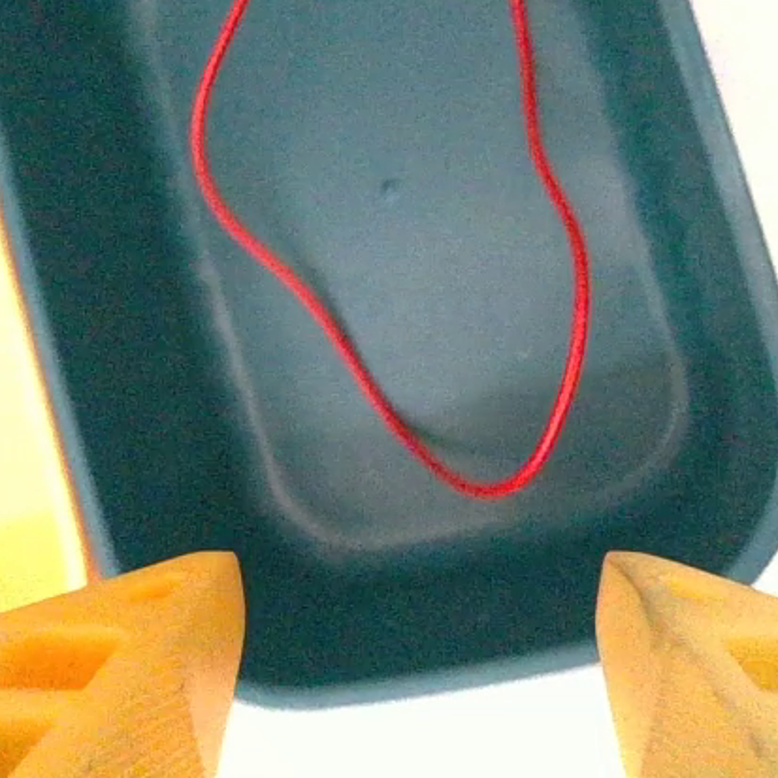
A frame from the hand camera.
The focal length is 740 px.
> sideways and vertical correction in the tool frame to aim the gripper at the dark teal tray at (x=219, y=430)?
Left: 0.062m and down: 0.059m.
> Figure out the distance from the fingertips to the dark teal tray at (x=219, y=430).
Approx. 0.147m.
